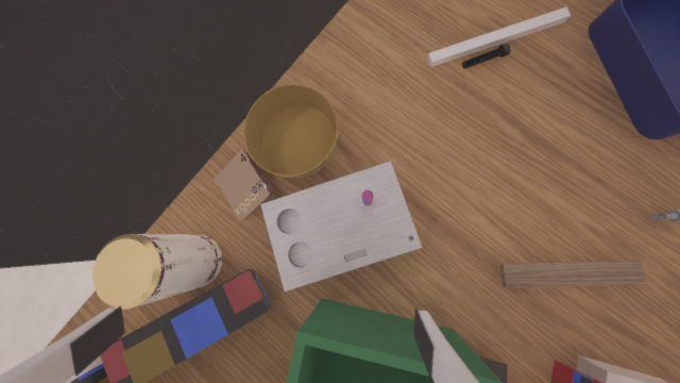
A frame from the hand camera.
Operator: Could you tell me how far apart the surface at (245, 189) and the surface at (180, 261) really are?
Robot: 11.7 centimeters
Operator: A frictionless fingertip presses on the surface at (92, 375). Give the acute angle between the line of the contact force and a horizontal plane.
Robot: 27 deg
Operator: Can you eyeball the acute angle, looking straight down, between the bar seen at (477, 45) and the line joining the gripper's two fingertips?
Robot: 17 deg
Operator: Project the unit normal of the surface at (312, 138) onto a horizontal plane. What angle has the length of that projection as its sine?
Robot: 0 deg
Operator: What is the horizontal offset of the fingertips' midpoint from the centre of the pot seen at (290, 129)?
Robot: 16.5 centimeters
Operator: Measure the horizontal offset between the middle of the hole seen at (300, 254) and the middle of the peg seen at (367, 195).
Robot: 9.9 centimeters
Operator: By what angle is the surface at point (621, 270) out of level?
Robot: 0 deg
